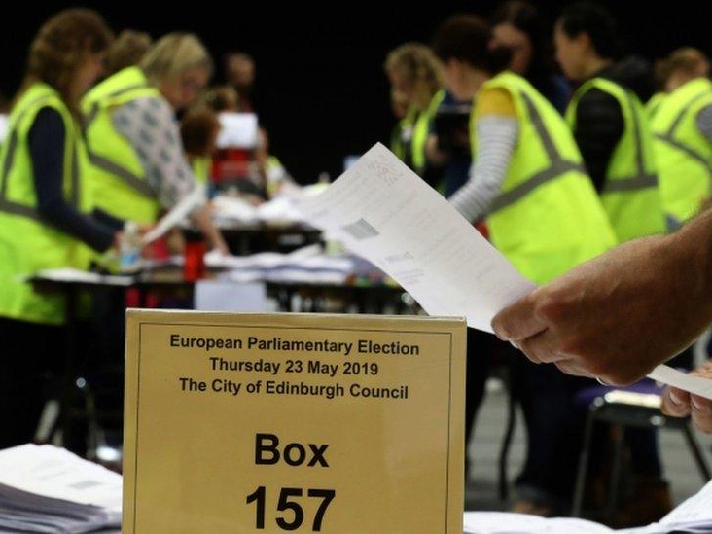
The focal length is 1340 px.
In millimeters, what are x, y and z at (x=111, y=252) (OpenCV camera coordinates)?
(-767, -46, 4240)

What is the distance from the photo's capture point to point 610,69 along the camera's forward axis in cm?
433

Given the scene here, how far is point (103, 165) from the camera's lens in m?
4.72

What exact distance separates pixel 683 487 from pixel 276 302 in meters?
2.12

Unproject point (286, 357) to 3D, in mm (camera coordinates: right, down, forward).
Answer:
(-48, 62, 928)

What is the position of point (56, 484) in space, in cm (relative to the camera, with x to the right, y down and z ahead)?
(-29, 21, 131)

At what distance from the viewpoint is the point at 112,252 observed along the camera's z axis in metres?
4.24

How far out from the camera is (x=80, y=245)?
4.30 meters

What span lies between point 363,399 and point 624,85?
3551 millimetres

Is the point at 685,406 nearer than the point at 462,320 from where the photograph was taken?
No

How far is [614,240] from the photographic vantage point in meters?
3.98

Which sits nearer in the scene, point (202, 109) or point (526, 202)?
point (526, 202)

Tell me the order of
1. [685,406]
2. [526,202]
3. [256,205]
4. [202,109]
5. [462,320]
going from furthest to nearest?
[256,205] > [202,109] > [526,202] > [685,406] > [462,320]

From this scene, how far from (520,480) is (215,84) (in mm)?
9337

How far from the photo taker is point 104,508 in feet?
4.08

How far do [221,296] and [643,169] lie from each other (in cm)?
138

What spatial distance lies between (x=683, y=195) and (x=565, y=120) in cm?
155

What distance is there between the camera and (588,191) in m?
3.87

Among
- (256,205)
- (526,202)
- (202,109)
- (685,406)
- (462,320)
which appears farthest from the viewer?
(256,205)

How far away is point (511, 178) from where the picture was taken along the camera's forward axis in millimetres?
3917

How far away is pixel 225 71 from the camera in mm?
12763

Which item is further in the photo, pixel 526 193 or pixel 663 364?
pixel 526 193

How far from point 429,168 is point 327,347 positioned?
421cm
